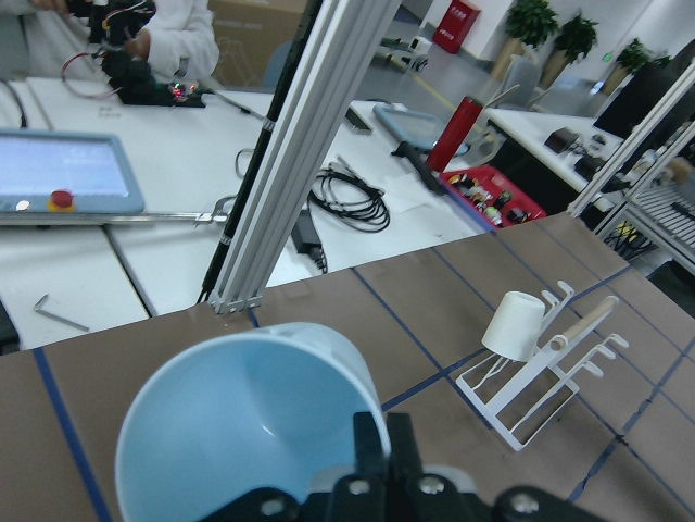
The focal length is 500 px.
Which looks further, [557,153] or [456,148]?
[557,153]

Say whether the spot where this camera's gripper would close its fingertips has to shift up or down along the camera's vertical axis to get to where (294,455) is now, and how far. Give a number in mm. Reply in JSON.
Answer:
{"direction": "down", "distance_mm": 22}

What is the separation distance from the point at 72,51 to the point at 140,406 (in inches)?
51.69

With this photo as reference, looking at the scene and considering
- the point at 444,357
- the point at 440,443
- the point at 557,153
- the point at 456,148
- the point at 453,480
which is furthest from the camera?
the point at 557,153

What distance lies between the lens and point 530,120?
2.41 metres

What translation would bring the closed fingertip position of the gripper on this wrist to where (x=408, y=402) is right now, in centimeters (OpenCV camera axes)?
(6.9, 13.6, 53.9)

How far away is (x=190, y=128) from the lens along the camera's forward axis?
111.4 centimetres

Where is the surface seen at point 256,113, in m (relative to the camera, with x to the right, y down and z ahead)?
(-0.239, -0.383, 1.291)

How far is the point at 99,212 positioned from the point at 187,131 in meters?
0.40

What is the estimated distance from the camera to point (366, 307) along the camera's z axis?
2.650 feet

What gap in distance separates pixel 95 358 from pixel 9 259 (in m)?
0.25

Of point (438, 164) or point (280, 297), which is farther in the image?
point (438, 164)

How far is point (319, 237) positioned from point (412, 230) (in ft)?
0.91

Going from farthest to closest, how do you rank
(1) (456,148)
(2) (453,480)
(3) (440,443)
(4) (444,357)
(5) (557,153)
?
(5) (557,153), (1) (456,148), (4) (444,357), (3) (440,443), (2) (453,480)

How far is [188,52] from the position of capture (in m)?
1.36

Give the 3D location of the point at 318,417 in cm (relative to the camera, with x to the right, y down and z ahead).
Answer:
(-1.3, 6.5, 21.3)

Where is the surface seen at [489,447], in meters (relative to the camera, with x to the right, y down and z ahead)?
(0.194, 0.257, 0.702)

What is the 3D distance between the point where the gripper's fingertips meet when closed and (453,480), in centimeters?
3.9

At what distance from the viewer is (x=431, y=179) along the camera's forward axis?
4.598 feet

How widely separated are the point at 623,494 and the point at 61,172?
1.00m

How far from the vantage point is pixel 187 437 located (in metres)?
0.18

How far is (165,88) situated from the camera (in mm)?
1155

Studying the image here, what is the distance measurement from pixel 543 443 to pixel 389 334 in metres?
0.28

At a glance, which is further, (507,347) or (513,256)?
(513,256)

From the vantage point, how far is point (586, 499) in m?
0.71

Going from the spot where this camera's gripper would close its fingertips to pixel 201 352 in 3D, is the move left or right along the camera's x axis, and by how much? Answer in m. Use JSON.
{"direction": "left", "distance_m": 0.063}

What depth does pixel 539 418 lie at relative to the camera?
79.1 centimetres
